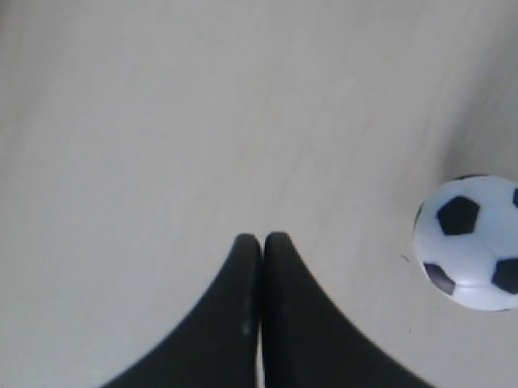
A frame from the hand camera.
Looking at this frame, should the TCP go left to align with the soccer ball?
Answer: No
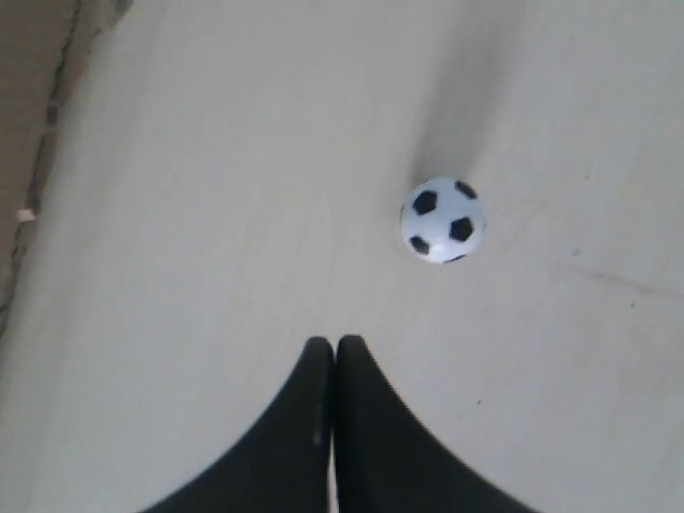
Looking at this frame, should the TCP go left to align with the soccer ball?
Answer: No
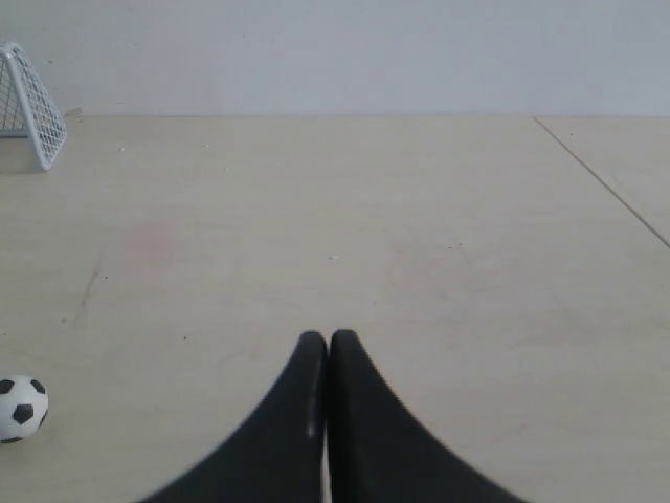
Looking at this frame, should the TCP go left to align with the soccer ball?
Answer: Yes
